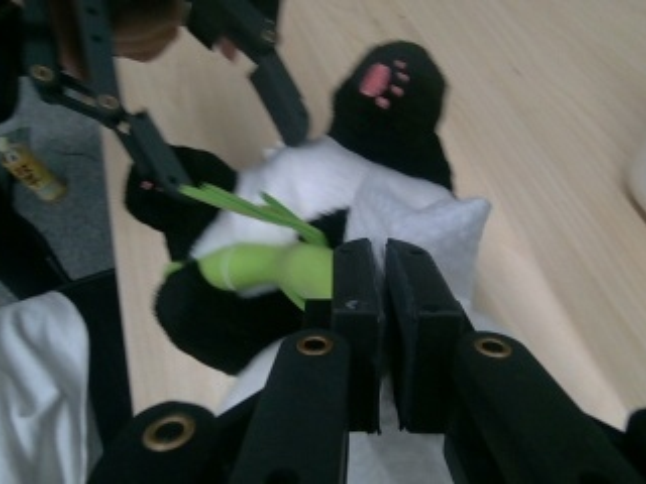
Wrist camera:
Operator: Quick check: how far is the surface at (578, 49) from the surface at (281, 307)?
Robot: Roughly 35.5 cm in a straight line.
Operator: Report the depth value at the surface at (630, 327).
Robot: Estimated at 25.0 cm.
Operator: How much distance separates the camera from the surface at (509, 160)?
Robot: Maybe 31.7 cm.
Operator: What distance separates the surface at (93, 394) from the camera?
Robot: It's roughly 33.7 cm from the lens.
Operator: How far from the surface at (103, 75) is the surface at (75, 232)?
Robot: Roughly 109.4 cm.
Operator: What's the distance from my viewpoint to the surface at (281, 307)?
Robot: The surface at (281, 307) sits about 18.4 cm away.
